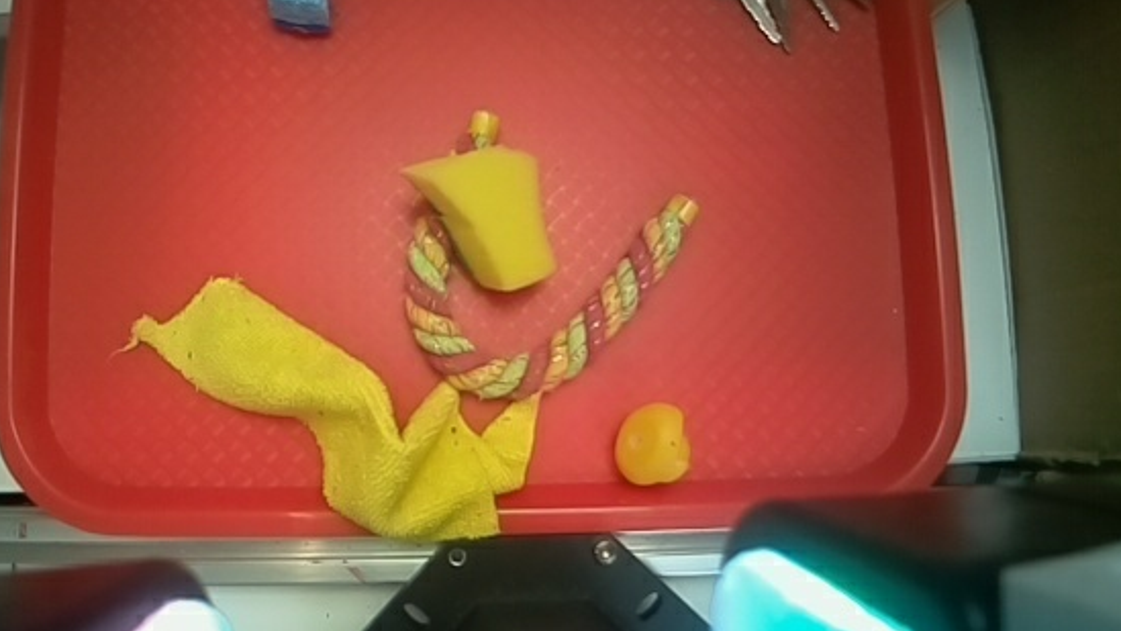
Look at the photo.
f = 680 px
[request] Measure the yellow sponge at column 486, row 215 to the duck at column 654, row 448, straight line. I need it in centimeters. Tell me briefly.
[reply] About 11.5 cm.
[request] Do you know how wide the duck is? I need it in centimeters. Tell me briefly.
[reply] Just about 3.0 cm.
[request] If I drew a straight line from the tray at column 143, row 131 to the cloth at column 342, row 417, how long would it be? I need it in centimeters. Tell me briefly.
[reply] About 15.7 cm, straight-line.
[request] What's the depth of the duck in this frame? I need it in centimeters. Tell me briefly.
[reply] The duck sits about 27.3 cm away.
